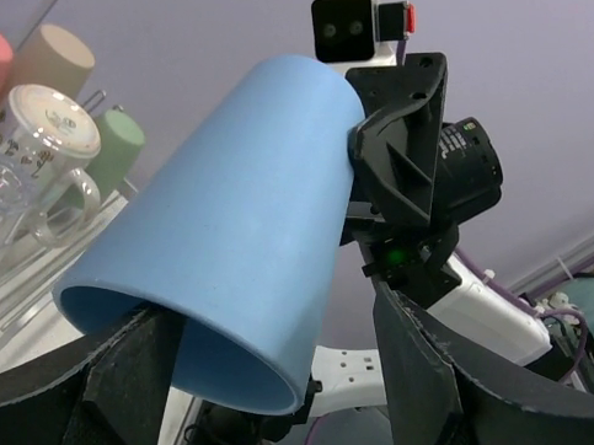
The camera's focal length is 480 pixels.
| the spot at 374,82 camera distance | 28.1 centimeters |
| depth reading for the spot at 506,257 | 75.5 centimeters |
| larger camera distance the spot at 16,188 or the spot at 39,28 | the spot at 39,28 |
| distance from the spot at 374,82 to the spot at 434,65 | 3.5 centimeters |
| the spot at 230,403 distance from lens | 17.5 centimeters |
| distance camera to the spot at 434,65 | 26.6 centimeters |
| depth at the spot at 327,334 | 85.8 centimeters |
| the spot at 506,257 ↔ the spot at 39,28 distance | 69.6 centimeters |
